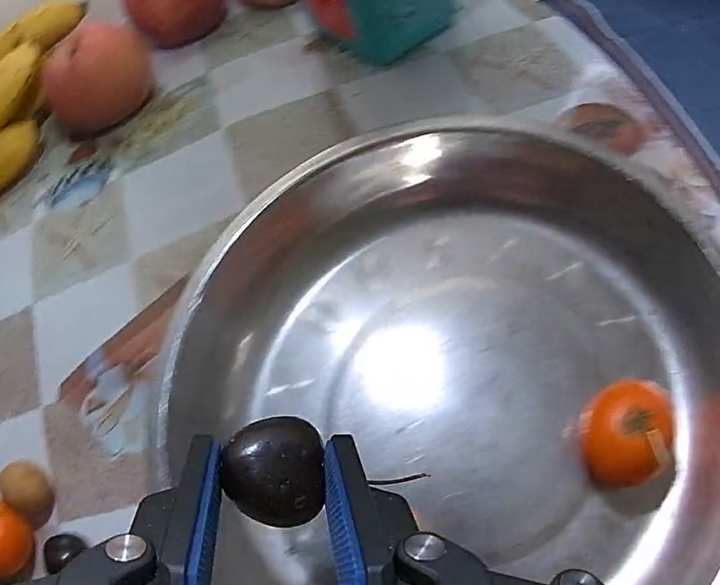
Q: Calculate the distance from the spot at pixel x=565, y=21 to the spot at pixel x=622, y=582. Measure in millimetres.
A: My estimate is 296 millimeters.
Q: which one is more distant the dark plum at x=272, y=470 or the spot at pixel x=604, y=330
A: The spot at pixel x=604, y=330, it's more distant.
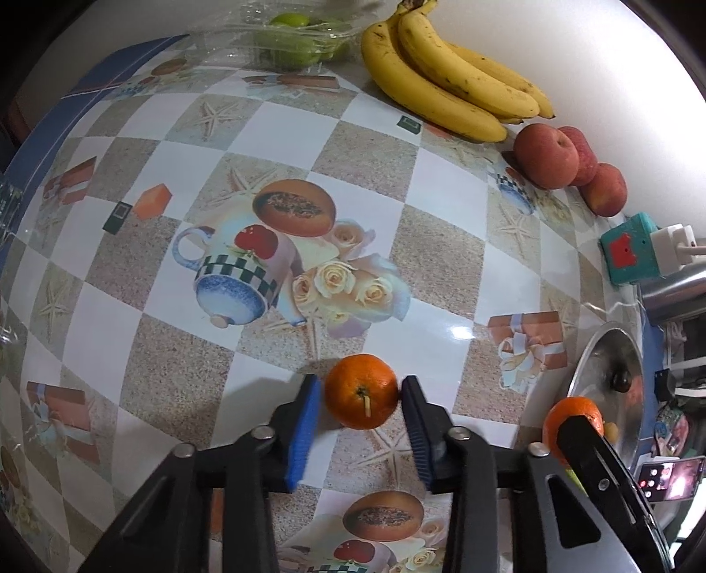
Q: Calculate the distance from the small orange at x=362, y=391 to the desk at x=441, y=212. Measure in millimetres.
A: My estimate is 134 millimeters.
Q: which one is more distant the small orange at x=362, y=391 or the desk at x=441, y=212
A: The desk, it's more distant.
